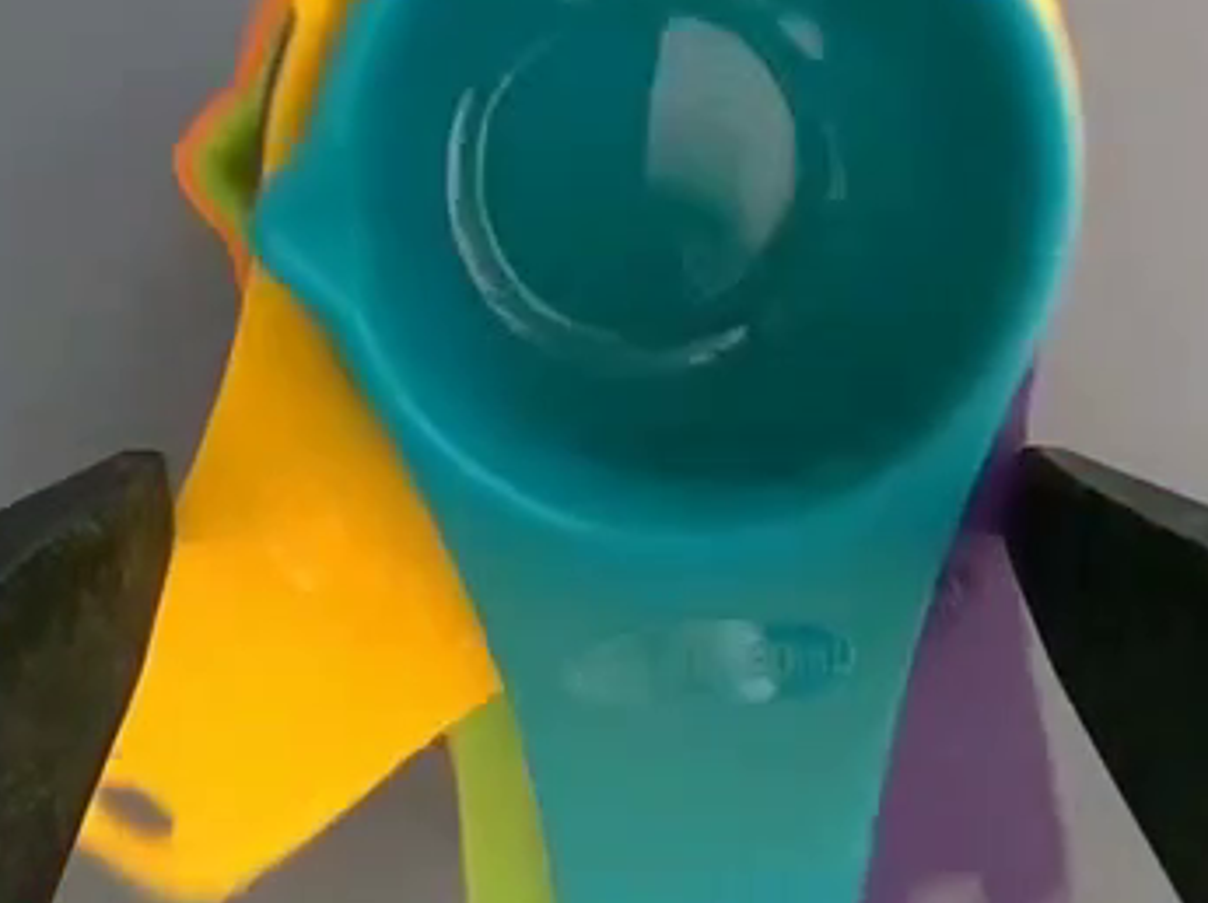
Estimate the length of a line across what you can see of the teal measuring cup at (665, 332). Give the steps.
Real span ≈ 6.1 cm
Edge pixels: (264, 206), (989, 434)
Apparent span = √((989 - 264)² + (434 - 206)²) = 760 px
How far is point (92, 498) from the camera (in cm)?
9.3
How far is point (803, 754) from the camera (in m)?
0.099
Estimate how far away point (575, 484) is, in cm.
9.7
